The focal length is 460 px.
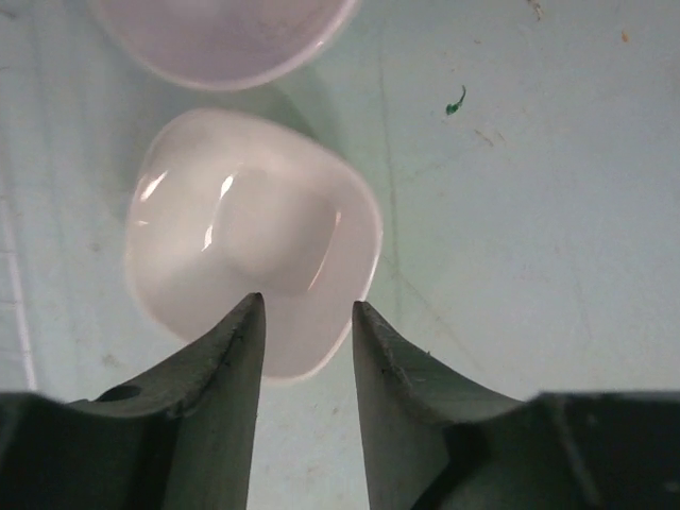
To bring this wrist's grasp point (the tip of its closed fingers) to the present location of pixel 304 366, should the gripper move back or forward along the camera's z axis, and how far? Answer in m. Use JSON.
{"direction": "forward", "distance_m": 0.042}

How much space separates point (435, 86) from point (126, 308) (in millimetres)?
200

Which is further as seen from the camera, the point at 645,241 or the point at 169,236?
the point at 169,236

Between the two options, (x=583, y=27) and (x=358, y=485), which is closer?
(x=583, y=27)

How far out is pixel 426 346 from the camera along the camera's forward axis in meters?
0.222

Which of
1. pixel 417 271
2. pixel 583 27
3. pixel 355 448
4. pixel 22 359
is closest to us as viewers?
pixel 583 27

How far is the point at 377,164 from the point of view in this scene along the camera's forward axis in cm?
20.4

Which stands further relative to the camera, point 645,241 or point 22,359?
point 22,359

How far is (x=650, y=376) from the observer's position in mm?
205

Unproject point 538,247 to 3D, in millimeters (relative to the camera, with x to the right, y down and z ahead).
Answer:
(84, -3, 200)

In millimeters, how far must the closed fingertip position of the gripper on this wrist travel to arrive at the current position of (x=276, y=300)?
85

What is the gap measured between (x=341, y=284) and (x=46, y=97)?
0.184 meters

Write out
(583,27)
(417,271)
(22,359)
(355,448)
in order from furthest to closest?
(22,359)
(355,448)
(417,271)
(583,27)

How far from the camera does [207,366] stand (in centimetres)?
8.8

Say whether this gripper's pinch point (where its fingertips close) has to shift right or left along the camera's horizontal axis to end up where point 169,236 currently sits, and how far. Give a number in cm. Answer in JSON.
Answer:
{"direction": "left", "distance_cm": 7.2}

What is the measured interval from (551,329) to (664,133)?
0.291 feet

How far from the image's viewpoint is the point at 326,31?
146 millimetres

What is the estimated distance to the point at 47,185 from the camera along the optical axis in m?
0.243

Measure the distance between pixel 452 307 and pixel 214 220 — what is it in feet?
0.404

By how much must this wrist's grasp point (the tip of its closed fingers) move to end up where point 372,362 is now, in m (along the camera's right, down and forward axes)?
(0.019, 0.005, -0.049)

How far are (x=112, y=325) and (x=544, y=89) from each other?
250 millimetres

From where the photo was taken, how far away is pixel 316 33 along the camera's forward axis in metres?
0.150

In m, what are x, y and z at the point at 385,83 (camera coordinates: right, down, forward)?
(0.019, -0.073, 0.195)

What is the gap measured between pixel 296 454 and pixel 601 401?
24.6 centimetres

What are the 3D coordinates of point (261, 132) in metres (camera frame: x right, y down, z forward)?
(-0.033, -0.052, 0.191)

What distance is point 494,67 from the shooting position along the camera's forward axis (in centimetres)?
18.5

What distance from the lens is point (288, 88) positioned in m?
0.203
